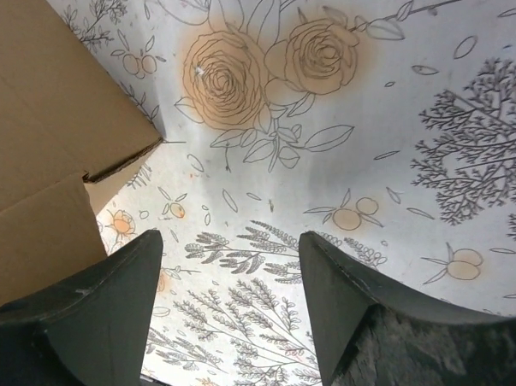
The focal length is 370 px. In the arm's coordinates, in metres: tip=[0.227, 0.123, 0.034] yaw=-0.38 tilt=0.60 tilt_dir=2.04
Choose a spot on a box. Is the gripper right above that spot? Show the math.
Box: pixel (5, 123)
Where the gripper would land: (260, 203)
Offset right in the picture ~ -0.069 m
Offset up in the picture ~ 0.048 m
Picture right, in the arm's axes = (cos(yaw), sin(yaw)) = (cos(-0.38), sin(-0.38)) = (0.929, -0.371)
Picture up, in the arm's axes = (-sin(yaw), cos(yaw)) = (0.371, 0.929)
Move = offset right * picture right + offset up * picture up = -0.069 * (0.929, -0.371) + 0.048 * (0.371, 0.929) = (-0.046, 0.070) m
New position = tip + move = (0.227, 0.123) + (-0.046, 0.070) = (0.181, 0.193) m
Distance to move = sqrt((-0.046)**2 + 0.070**2) = 0.084 m
Lined up (within 0.02 m)? 0.084 >= 0.02, so no
